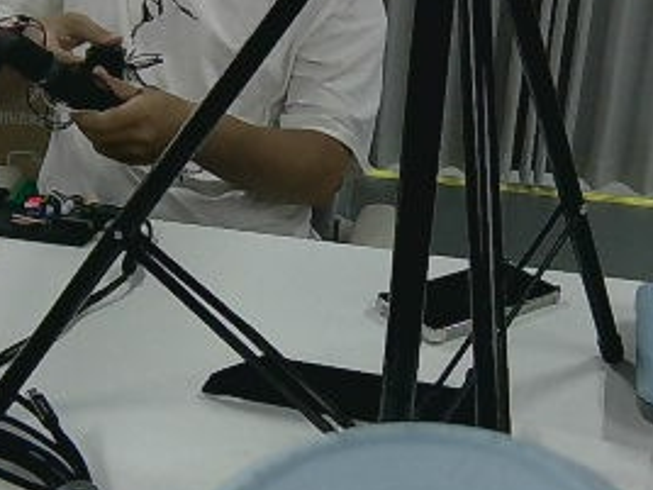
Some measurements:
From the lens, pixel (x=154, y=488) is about 74.2 cm away.
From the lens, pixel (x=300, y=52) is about 149.4 cm away.
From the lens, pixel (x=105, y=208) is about 113.6 cm away.
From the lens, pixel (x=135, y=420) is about 81.4 cm away.
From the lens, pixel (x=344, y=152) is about 151.8 cm away.
